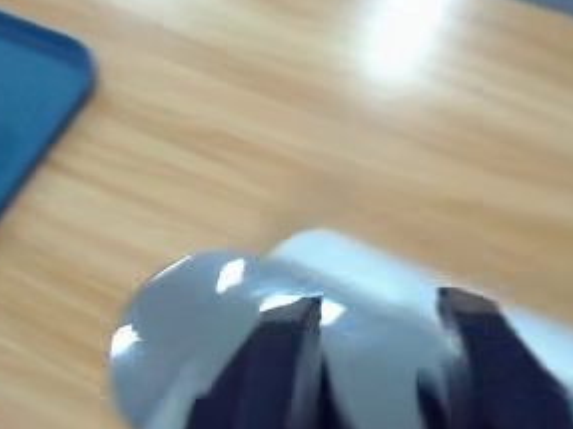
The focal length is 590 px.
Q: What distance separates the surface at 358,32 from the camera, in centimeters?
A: 46.1
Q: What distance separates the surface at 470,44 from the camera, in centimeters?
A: 44.2
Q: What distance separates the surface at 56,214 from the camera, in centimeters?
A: 42.1
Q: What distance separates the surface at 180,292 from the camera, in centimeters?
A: 13.3
